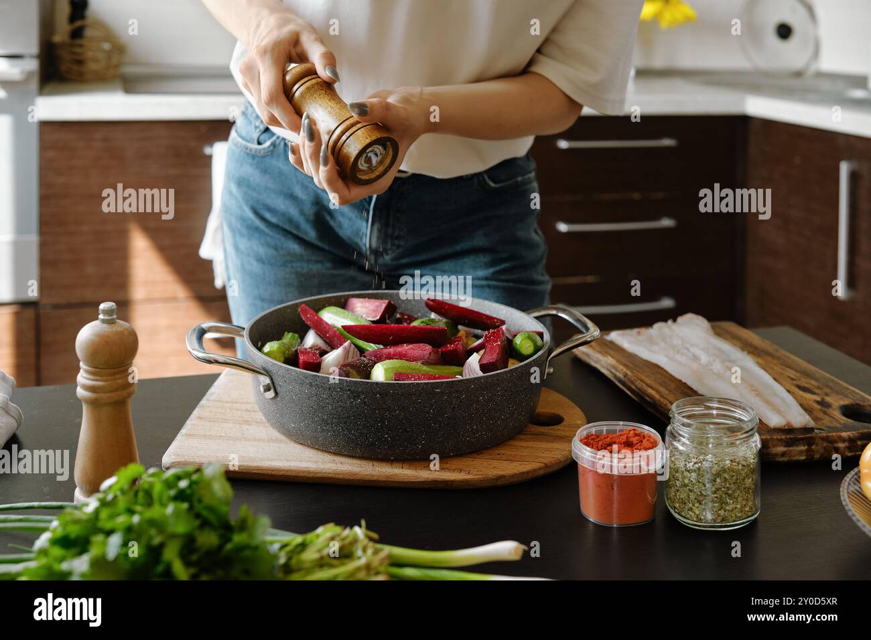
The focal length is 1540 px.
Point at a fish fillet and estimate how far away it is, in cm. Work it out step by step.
Pixel: (713, 367)
Edges: (612, 331), (813, 422)
Size in pixels = √((813 - 612)² + (422 - 331)²) = 221 px
Physical size ≈ 24.1 cm
Distance from the camera = focal length × physical size / size in pixels = 1540 × 24.1 / 221 = 167.9 cm
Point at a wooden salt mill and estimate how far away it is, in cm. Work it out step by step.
Pixel: (104, 400)
Edges: (98, 490), (110, 302)
Size in pixels = √((110 - 98)² + (490 - 302)²) = 188 px
Physical size ≈ 16.8 cm
Distance from the camera = focal length × physical size / size in pixels = 1540 × 16.8 / 188 = 137.6 cm
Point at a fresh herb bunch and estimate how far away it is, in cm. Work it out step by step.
Pixel: (156, 532)
Edges: (35, 542), (267, 525)
Size in pixels = √((267 - 35)² + (542 - 525)²) = 233 px
Physical size ≈ 17.0 cm
Distance from the camera = focal length × physical size / size in pixels = 1540 × 17.0 / 233 = 112.4 cm
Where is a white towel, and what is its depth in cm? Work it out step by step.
Pixel: (215, 217)
Edges: (215, 287), (217, 142)
Size in pixels = √((217 - 215)² + (287 - 142)²) = 145 px
Physical size ≈ 21.5 cm
Distance from the camera = focal length × physical size / size in pixels = 1540 × 21.5 / 145 = 228.3 cm
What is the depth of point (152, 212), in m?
3.02
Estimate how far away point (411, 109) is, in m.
1.65
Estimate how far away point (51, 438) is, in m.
1.55
